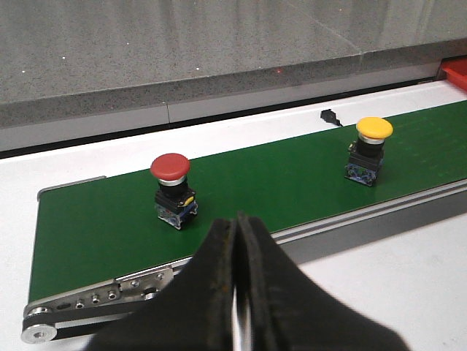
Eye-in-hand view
Suppose each object is pasted where the other one was. Is the yellow button near (372,127) now to the left or right of the red button near (169,167)?
left
Which direction, left or right, would the yellow button near (372,127) need to go to end up on the other side of the red button near (169,167) as seen by the camera?
left
